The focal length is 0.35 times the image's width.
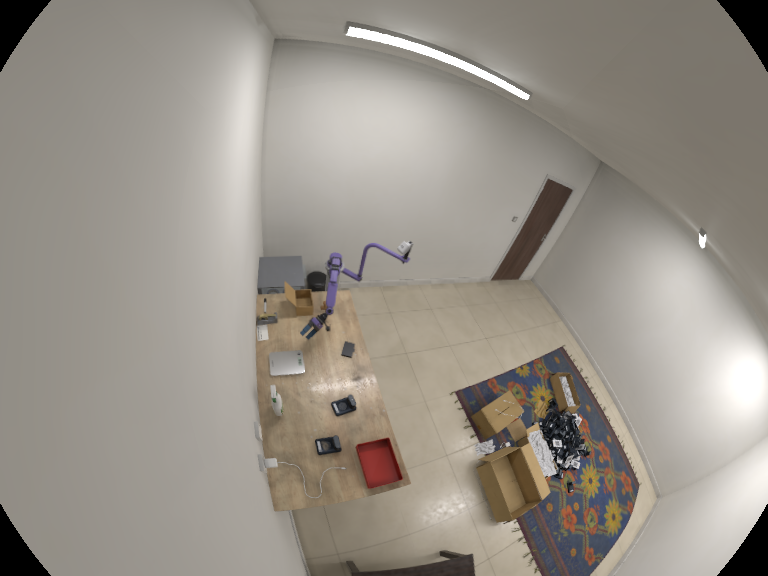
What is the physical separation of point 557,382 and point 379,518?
8.974 ft

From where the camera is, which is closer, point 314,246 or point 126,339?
point 126,339

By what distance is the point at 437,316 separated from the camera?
3.420 m

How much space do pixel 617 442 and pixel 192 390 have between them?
477.5 cm

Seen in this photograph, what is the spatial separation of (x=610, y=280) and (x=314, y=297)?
14.002 ft

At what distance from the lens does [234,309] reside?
1.007 metres

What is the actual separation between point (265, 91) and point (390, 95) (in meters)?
1.040

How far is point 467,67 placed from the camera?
3.372ft

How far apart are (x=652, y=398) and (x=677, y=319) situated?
123.8 cm

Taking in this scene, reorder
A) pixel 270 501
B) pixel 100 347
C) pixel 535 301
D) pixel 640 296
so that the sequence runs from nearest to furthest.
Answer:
pixel 100 347
pixel 270 501
pixel 640 296
pixel 535 301

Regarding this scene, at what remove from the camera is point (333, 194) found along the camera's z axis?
95.88 inches

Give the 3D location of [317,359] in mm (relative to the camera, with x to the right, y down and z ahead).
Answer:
(-428, 461, 1631)

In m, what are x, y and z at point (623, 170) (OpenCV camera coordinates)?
(2.998, -1.471, 2.119)

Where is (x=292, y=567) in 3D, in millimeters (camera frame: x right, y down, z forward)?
(-477, 1459, 765)

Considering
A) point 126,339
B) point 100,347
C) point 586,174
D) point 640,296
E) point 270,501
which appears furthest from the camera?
point 586,174

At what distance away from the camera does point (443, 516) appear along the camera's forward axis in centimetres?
166.2

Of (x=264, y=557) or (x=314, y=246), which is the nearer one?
(x=264, y=557)

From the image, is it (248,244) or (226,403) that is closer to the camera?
(226,403)

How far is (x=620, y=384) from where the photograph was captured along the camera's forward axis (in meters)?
2.834

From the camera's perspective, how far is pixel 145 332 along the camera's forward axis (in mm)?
277

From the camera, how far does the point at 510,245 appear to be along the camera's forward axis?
3775mm

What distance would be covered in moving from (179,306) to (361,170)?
2.240 m

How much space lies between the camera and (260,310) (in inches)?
70.21
